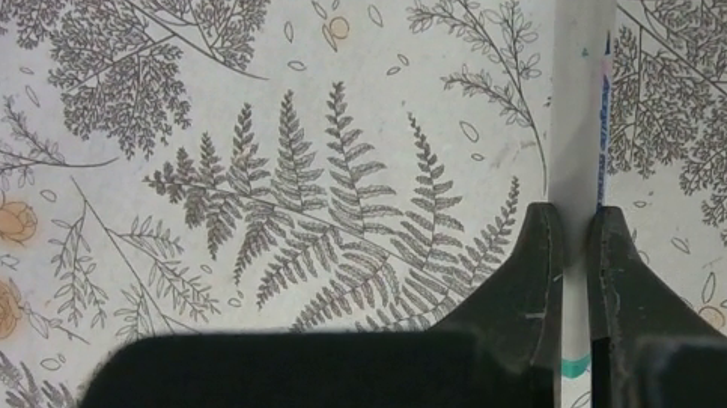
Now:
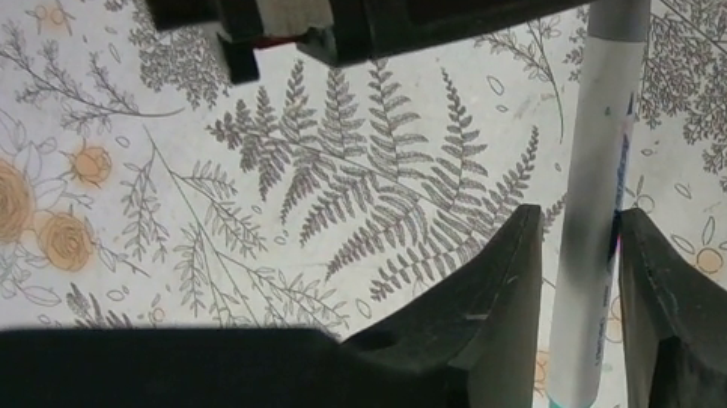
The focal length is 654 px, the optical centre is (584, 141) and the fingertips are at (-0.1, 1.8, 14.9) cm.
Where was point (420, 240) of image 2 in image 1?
[391, 300]
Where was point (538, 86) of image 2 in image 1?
[517, 132]
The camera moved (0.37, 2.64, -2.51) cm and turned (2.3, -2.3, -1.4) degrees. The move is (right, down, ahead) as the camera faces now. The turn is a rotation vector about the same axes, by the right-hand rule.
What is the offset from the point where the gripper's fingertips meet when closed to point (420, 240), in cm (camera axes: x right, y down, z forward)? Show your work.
In image 1: (391, 300)
Lens distortion: small
Without the rotation = (391, 300) rotated by (-2.3, 2.3, 1.4) degrees = (413, 322)
Disparity in y = 322 - 240 = 82 px
Pixels from centre = 322 - 141 = 181 px
Depth = (focal length * move down - pixels from centre * move ahead) / disparity = (654 * 2.64 - 181 * (-2.51)) / 82 = (1726.56 - (-454.31)) / 82 = 2180.87 / 82 = 26.6 cm
Right of the camera = (x - centre x) * depth / focal length = (420 - 584) * 26.6 / 654 = -6.7 cm
Down from the camera = (y - centre y) * depth / focal length = (240 - 141) * 26.6 / 654 = 4.0 cm
From the fingertips = (right, down, depth) - fingertips = (-6.7, 4.0, 26.6) - (-0.1, 1.8, 14.9) = (-6.6, 2.2, 11.7) cm
Between the fingers? no
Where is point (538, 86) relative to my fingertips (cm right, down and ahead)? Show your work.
In image 1: (517, 132)
Lens distortion: small
Without the rotation = (517, 132) rotated by (-2.3, 2.3, 1.4) degrees = (543, 157)
Disparity in y = 157 - 86 = 71 px
Pixels from centre = 157 - 141 = 16 px
Depth = (focal length * move down - pixels from centre * move ahead) / disparity = (654 * 2.64 - 16 * (-2.51)) / 71 = (1726.56 - (-40.16)) / 71 = 1766.72 / 71 = 24.9 cm
Right of the camera = (x - centre x) * depth / focal length = (538 - 584) * 24.9 / 654 = -1.8 cm
Down from the camera = (y - centre y) * depth / focal length = (86 - 141) * 24.9 / 654 = -2.1 cm
From the fingertips = (right, down, depth) - fingertips = (-1.8, -2.1, 24.9) - (-0.1, 1.8, 14.9) = (-1.7, -3.9, 10.0) cm
Between the fingers? no
